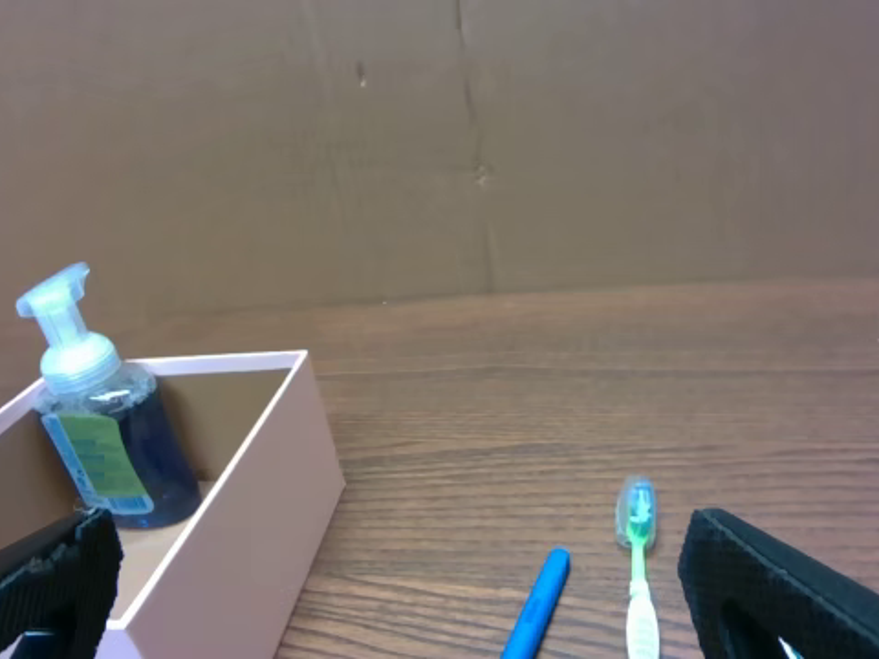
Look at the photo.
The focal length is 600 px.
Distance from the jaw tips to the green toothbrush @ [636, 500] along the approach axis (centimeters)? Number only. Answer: 17.5
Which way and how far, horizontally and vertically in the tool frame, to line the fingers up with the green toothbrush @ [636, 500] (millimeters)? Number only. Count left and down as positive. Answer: [-128, 142]
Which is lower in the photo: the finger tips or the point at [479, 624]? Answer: the point at [479, 624]
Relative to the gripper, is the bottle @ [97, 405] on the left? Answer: yes
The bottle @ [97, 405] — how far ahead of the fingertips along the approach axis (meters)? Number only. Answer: 0.227
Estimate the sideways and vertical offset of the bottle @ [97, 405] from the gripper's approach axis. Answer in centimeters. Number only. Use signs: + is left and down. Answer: [17.6, 11.7]
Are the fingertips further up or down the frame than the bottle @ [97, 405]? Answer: down
